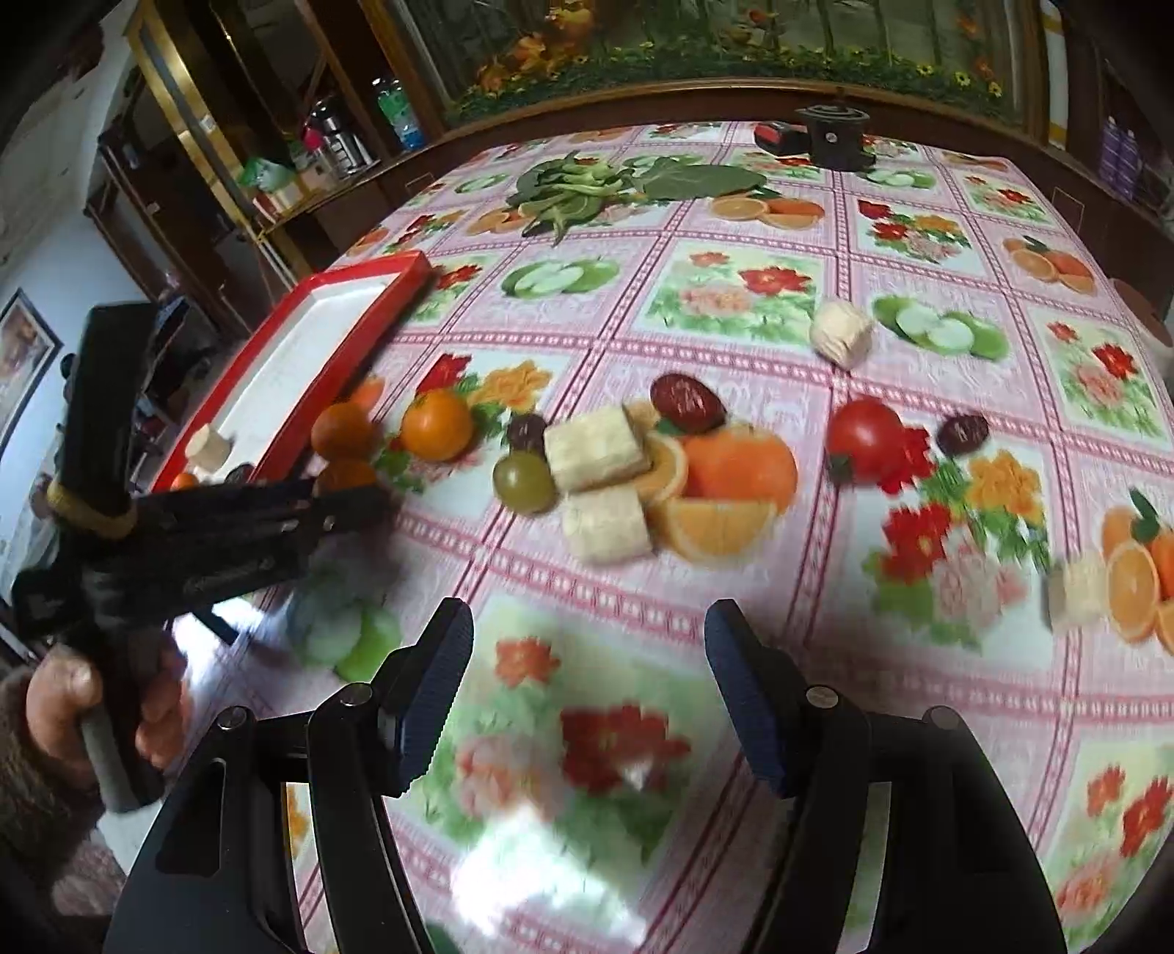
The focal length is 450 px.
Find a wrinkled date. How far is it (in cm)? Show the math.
Location: (682, 398)
Endpoints: (655, 380), (718, 425)
Apparent size = √((718 − 655)² + (425 − 380)²) = 77 px
True size ≈ 3.2 cm
Depth = focal length × true size / apparent size = 450 × 3.2 / 77 = 18.7 cm
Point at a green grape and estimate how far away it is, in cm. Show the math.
Location: (523, 485)
Endpoints: (512, 452), (533, 514)
Apparent size = √((533 − 512)² + (514 − 452)²) = 65 px
True size ≈ 2.6 cm
Depth = focal length × true size / apparent size = 450 × 2.6 / 65 = 18.0 cm
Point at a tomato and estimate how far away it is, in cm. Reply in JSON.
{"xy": [866, 432], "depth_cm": 13.3}
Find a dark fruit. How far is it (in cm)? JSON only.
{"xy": [523, 432], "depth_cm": 18.3}
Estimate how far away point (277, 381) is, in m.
0.332
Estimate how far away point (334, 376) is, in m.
0.263
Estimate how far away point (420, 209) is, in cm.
48.1
